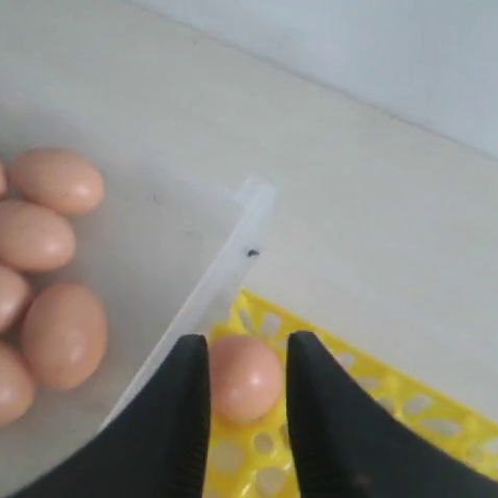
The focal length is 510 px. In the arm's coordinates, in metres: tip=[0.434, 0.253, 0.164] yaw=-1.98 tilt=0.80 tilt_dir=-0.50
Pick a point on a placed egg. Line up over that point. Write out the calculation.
Placed egg: pixel (244, 376)
Going straight down, the gripper lands at: (201, 429)
Gap right in the image ~ 0.015 m
Gap up in the image ~ 0.018 m
Image right, in the arm's axes = (cos(yaw), sin(yaw)) = (cos(-1.98), sin(-1.98)) = (-0.398, -0.917)
Image up, in the arm's axes = (-sin(yaw), cos(yaw)) = (0.917, -0.398)
Move = gap right * image right + gap up * image up = 0.015 * (-0.398, -0.917) + 0.018 * (0.917, -0.398) = (0.011, -0.021) m
Goal = tip + move = (0.434, 0.253) + (0.011, -0.021) = (0.445, 0.232) m
Length of the move = sqrt(0.011**2 + (-0.021)**2) = 0.024 m
Lined up already (within 0.02 m)? 0.024 >= 0.02, so no
